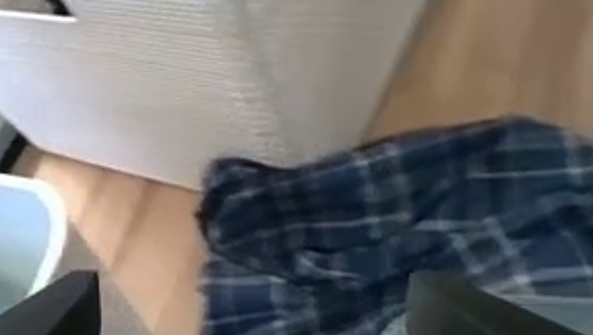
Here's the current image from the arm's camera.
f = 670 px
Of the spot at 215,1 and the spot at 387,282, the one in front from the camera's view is the spot at 215,1.
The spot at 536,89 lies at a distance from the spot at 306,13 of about 19 cm.
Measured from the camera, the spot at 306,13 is 32 cm away.
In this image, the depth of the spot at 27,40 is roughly 36 cm.
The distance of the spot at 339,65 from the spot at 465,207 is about 10 cm.
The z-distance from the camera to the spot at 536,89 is 45 cm.
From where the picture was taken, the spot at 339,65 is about 38 cm away.
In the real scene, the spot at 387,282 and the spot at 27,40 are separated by 24 cm, point to point.
